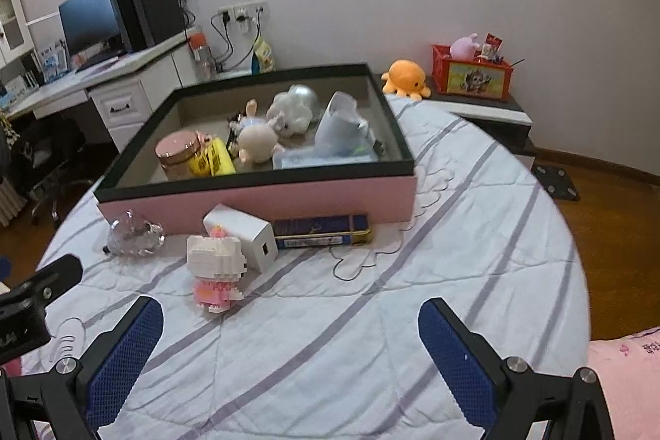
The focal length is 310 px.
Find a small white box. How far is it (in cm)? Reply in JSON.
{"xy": [257, 235], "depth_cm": 20.9}
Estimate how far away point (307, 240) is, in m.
0.24
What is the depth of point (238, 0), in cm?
116.3
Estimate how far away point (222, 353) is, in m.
0.18
